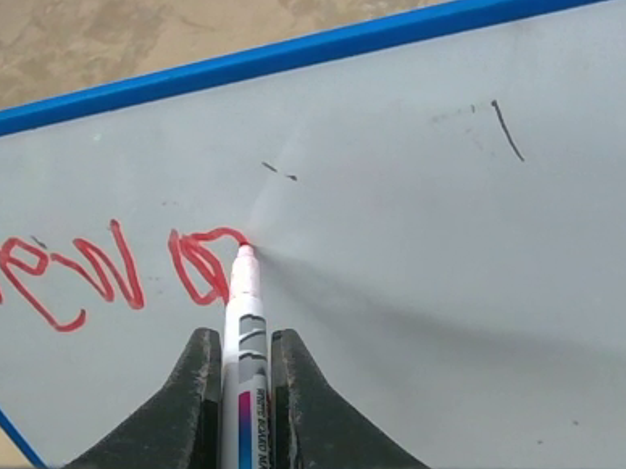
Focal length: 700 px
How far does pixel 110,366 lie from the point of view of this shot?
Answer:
242 mm
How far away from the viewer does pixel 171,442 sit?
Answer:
84 mm
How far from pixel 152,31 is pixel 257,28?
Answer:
86 mm
